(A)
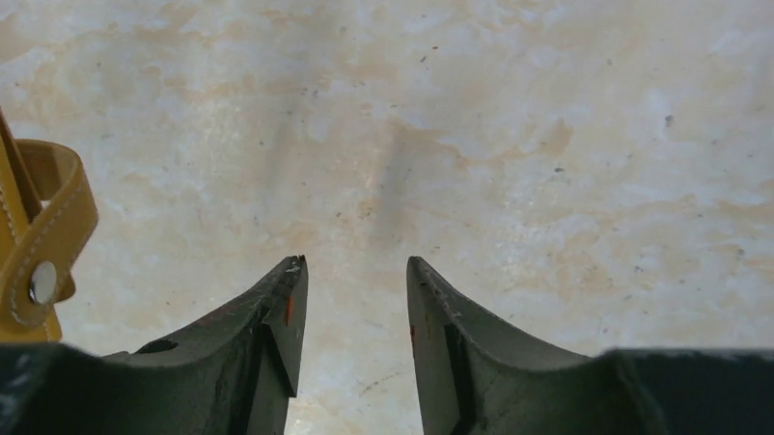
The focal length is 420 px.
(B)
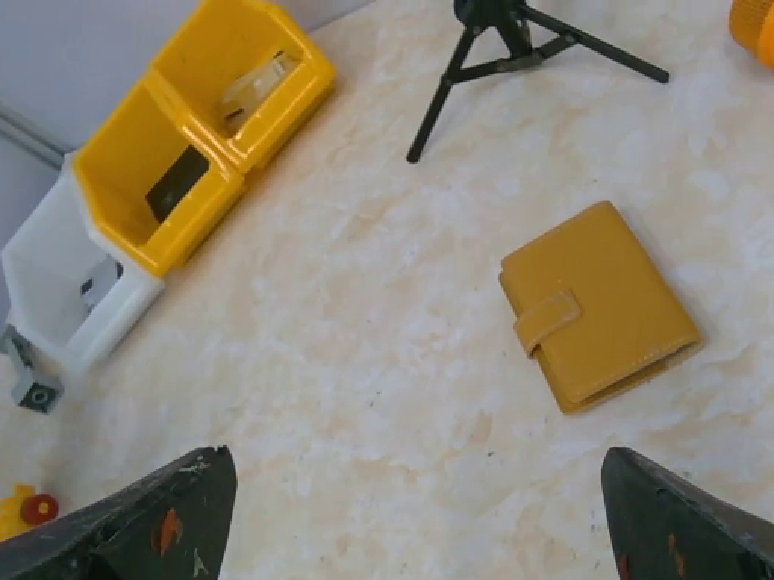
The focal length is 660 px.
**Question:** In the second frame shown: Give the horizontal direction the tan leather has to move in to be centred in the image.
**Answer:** Left

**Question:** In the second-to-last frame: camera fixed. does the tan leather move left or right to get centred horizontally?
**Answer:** Right

